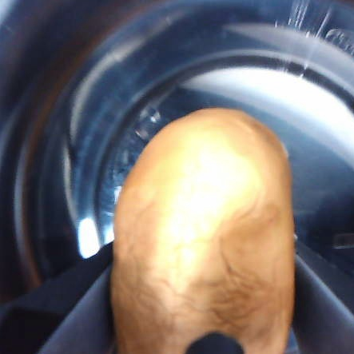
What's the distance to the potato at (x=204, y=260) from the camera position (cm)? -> 8.2 cm
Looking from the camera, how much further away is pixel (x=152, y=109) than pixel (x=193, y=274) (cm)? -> 9.8 cm
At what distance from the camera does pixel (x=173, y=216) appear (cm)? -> 8.5 cm
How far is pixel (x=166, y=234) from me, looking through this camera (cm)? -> 8.5 cm
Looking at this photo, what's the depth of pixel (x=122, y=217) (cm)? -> 9.5 cm
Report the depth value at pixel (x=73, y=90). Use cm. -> 16.0 cm
